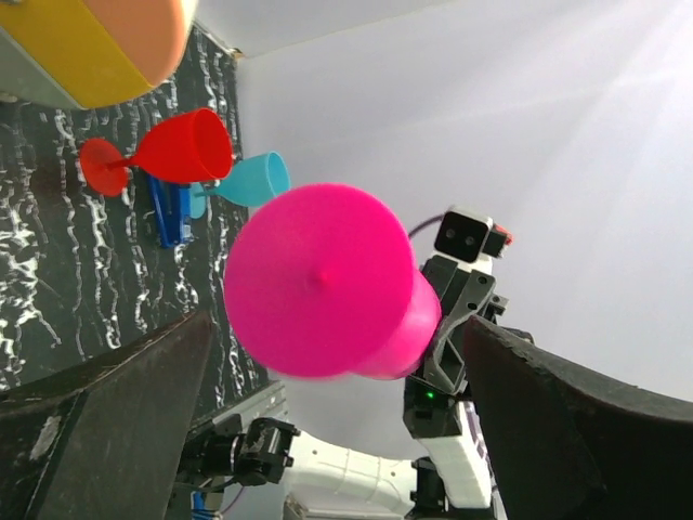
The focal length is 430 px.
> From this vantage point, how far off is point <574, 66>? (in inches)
29.9in
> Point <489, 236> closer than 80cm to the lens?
Yes
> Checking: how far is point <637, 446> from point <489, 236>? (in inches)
12.8in
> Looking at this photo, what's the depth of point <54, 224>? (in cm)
46.7cm
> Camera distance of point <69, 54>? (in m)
0.360m
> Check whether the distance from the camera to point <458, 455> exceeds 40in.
No
